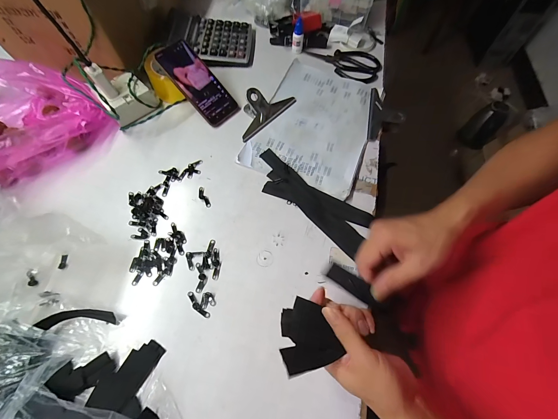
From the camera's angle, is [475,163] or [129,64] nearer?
[129,64]

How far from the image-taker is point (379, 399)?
0.247 meters

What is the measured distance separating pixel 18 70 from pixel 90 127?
180 mm

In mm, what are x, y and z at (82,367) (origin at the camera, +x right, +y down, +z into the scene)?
(-250, 201, 329)

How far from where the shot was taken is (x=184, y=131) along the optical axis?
0.516m

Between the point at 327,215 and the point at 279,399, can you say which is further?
the point at 327,215

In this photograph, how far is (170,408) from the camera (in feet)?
1.025

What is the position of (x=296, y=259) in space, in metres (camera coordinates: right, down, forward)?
(0.027, 0.076, 0.398)

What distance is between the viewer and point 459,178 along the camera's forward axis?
160.1cm

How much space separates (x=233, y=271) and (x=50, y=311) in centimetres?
25.2

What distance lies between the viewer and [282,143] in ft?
1.618

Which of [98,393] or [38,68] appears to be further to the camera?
[38,68]

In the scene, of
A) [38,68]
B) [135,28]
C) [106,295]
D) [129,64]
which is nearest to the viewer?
[106,295]

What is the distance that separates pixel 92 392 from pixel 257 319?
21.7 centimetres

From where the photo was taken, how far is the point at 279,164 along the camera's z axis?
46.7cm

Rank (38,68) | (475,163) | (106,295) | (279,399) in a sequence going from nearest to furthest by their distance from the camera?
(279,399) < (106,295) < (38,68) < (475,163)

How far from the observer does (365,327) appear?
29.3cm

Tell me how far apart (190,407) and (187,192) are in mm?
307

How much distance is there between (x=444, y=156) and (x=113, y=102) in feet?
5.613

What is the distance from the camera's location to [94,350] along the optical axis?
0.341m

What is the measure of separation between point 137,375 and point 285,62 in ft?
2.233

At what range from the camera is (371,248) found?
1.010 ft

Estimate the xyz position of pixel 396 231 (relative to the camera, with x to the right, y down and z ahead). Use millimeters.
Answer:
(137, 26, 301)
